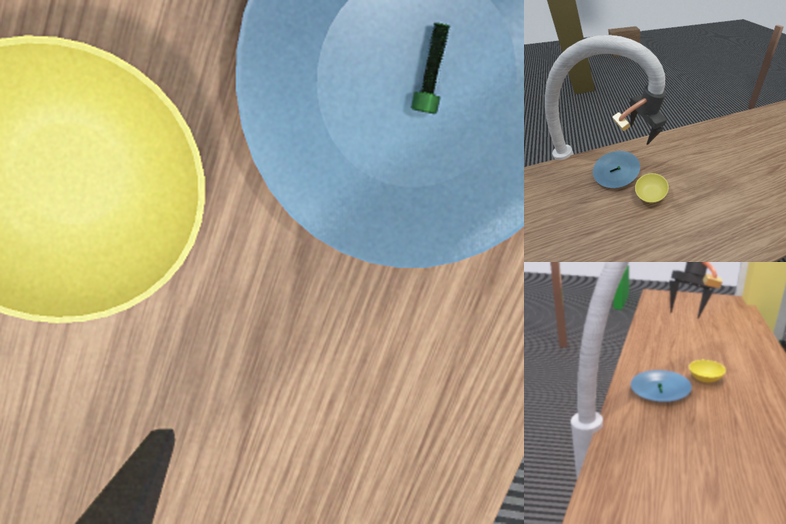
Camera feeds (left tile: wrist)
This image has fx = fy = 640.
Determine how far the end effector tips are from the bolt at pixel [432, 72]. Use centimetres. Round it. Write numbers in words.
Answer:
twenty-five centimetres
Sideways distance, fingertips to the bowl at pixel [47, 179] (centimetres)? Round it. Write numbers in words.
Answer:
left sixteen centimetres
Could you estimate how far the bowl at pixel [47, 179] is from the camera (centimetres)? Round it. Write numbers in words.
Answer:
thirty-three centimetres
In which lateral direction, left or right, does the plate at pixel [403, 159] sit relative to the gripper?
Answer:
right
